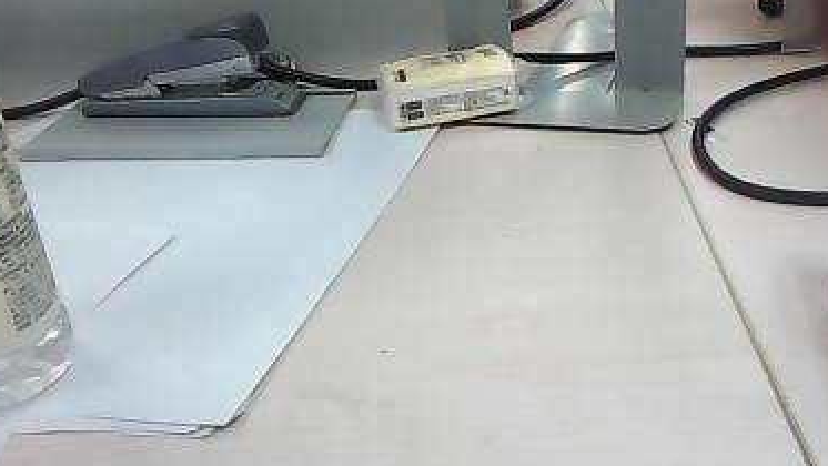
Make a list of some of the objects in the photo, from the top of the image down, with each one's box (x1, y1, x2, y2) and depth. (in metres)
- gray stapler: [78, 13, 304, 118]; 0.619 m
- small yellow white box: [377, 44, 519, 129]; 0.591 m
- white paper sheet: [20, 111, 431, 430]; 0.486 m

